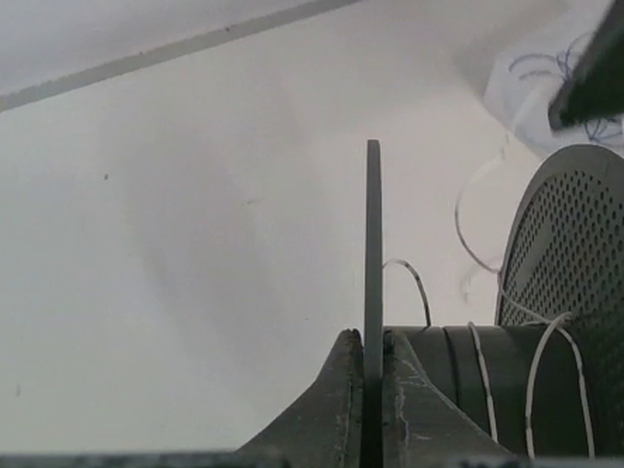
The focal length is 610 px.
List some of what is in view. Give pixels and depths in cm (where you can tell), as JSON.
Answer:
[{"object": "black spool", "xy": [616, 300], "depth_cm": 14.8}, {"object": "cables", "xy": [483, 378]}]

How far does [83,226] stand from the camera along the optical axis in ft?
1.677

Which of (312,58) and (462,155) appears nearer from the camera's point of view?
(462,155)

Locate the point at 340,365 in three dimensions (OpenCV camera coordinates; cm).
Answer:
(0.6, 2.6, 11.7)

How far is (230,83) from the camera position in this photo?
1.914ft

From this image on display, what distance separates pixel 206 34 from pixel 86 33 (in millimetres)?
107

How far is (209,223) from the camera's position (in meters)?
0.511

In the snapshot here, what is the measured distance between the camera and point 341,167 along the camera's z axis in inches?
21.16

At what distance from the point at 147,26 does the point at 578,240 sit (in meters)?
0.518

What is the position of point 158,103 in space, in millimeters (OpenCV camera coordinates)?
(-136, -116, 572)

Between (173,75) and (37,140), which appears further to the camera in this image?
(173,75)

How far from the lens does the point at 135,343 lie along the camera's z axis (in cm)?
46.2

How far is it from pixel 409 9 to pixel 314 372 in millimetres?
395

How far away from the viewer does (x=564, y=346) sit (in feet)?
0.553

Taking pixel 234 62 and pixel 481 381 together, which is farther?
pixel 234 62

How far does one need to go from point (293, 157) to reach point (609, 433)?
42.5cm

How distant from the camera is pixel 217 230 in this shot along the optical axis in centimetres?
50.7

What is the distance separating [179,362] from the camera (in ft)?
1.488
